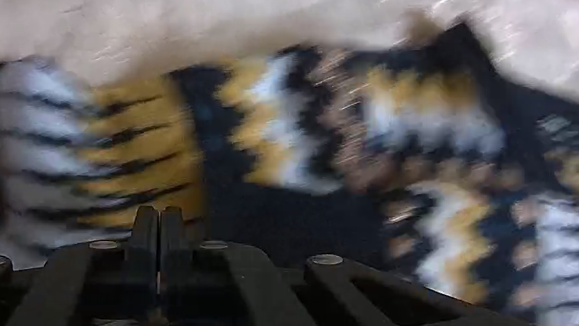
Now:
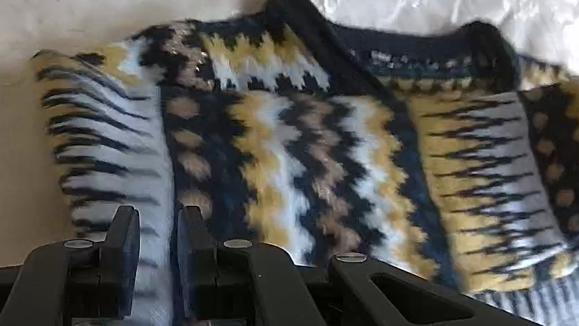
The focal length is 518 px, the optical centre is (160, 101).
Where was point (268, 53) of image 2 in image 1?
[429, 100]
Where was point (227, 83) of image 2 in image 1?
[381, 131]
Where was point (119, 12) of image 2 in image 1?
[261, 20]
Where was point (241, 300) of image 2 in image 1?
on the gripper
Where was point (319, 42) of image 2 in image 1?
[489, 97]
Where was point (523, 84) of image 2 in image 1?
out of view
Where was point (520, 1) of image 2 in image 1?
out of view
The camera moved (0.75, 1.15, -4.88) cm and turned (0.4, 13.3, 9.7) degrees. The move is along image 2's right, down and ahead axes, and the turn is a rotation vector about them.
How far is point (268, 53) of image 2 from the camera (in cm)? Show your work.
Match in image 1: (429, 100)
Lens distortion: too large to triangulate
Estimated depth: about 26.9 cm
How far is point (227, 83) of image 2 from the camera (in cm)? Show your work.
Match in image 1: (381, 131)
Lens distortion: too large to triangulate
Estimated depth: about 25.4 cm
